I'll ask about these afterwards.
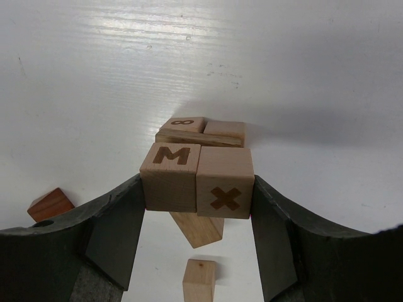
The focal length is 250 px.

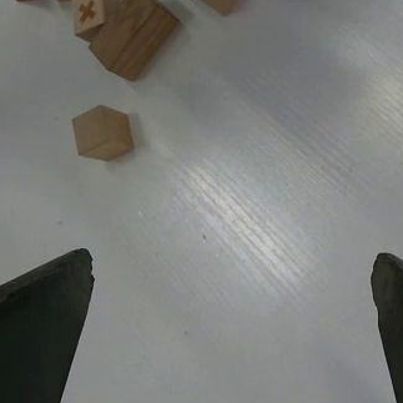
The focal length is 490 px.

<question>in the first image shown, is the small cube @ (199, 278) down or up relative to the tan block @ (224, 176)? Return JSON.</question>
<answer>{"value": "down"}</answer>
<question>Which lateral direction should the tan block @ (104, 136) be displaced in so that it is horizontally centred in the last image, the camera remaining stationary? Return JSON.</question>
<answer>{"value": "right"}</answer>
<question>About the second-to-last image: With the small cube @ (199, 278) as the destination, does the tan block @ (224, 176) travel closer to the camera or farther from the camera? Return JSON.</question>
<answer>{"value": "farther"}</answer>
